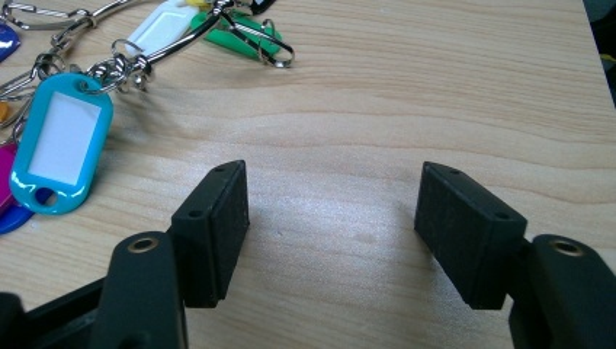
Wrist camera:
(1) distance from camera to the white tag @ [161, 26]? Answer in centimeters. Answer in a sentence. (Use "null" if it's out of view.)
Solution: The estimated depth of the white tag @ [161, 26] from the camera is 15.4 centimetres.
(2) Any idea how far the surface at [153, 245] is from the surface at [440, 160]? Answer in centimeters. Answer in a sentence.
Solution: The actual distance between the surface at [153, 245] and the surface at [440, 160] is close to 10.3 centimetres.
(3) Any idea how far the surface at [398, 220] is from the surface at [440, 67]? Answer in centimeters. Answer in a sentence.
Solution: The Euclidean distance from the surface at [398, 220] to the surface at [440, 67] measures 8.0 centimetres.
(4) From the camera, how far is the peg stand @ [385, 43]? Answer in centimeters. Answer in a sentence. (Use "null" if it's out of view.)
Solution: null
